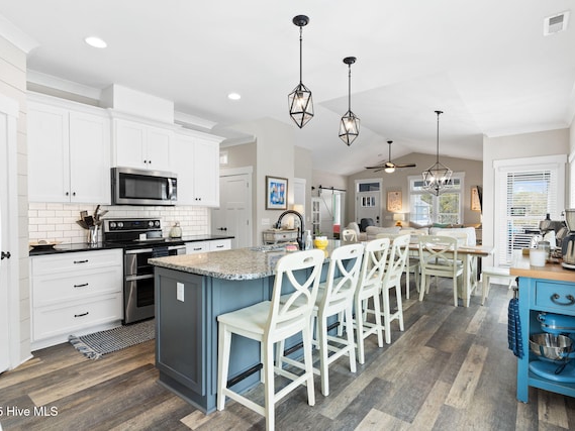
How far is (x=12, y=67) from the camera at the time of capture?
103 inches

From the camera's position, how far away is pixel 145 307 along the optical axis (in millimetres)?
3603

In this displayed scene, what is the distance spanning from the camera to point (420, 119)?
6.37 m

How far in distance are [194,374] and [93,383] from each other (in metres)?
0.87

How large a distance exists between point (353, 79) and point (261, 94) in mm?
1112

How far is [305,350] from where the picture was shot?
2.05 m

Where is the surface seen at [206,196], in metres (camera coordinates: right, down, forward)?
(-1.19, -0.28, 4.85)

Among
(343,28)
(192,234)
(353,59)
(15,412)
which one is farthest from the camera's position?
(192,234)

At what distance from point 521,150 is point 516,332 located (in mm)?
4479

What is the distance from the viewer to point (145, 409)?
2031 mm

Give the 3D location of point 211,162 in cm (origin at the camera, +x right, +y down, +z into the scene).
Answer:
(-113, -80, 491)

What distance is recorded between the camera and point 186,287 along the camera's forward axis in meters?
2.08

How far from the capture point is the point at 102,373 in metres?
2.47

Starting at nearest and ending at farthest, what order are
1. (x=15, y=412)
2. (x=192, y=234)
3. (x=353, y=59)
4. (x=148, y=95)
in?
1. (x=15, y=412)
2. (x=353, y=59)
3. (x=148, y=95)
4. (x=192, y=234)

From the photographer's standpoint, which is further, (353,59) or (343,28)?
(353,59)

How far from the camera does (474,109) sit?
4.50 metres

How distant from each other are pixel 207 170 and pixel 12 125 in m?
2.47

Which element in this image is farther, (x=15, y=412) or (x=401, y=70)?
(x=401, y=70)

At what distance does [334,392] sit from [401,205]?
10.8 meters

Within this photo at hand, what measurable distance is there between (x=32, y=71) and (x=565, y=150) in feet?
23.1

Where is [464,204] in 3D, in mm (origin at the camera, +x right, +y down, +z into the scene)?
(5936, -373, 11020)

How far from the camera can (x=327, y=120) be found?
7453 mm

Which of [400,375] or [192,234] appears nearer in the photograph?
[400,375]
